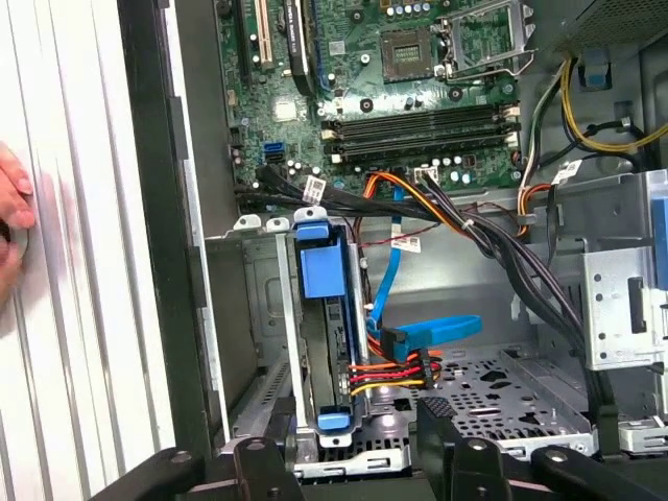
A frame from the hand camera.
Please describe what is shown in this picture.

The picture shows the inside of an open desktop computer, with a circuit board, bundles of cables and metal brackets, beside a white ridged surface on which a person's fingers are visible.

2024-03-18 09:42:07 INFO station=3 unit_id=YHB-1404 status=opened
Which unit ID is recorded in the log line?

YHB-1404

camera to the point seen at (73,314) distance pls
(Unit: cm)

39.9 cm

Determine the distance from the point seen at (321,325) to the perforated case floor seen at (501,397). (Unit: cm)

15.1 cm

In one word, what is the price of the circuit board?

Unknown.

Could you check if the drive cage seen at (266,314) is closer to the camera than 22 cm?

Nope

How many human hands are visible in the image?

One hand is partly visible.

